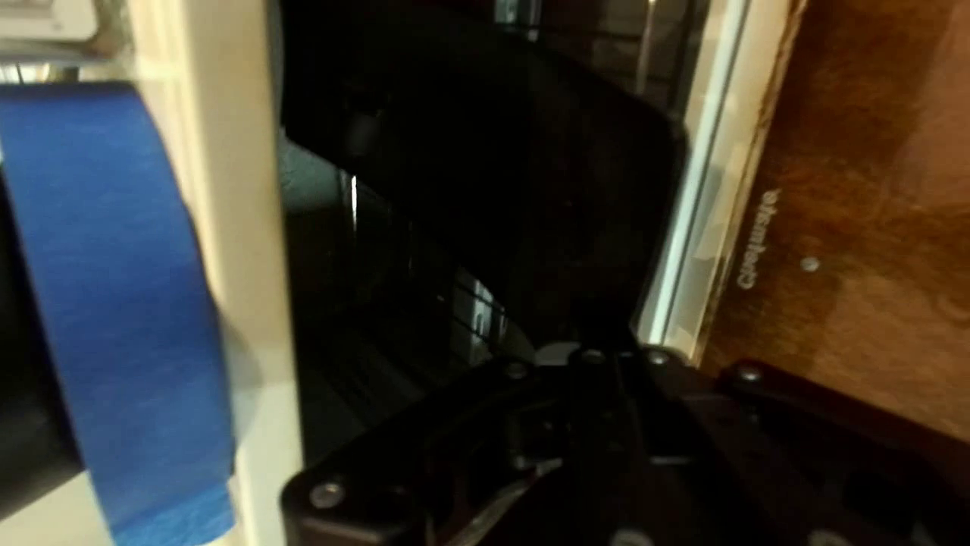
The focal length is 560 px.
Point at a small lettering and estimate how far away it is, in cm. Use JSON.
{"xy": [757, 243], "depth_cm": 20.2}
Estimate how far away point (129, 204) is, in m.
0.10
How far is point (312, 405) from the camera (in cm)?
30.3
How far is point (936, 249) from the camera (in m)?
0.18
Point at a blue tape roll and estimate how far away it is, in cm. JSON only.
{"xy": [145, 303], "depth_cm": 10.4}
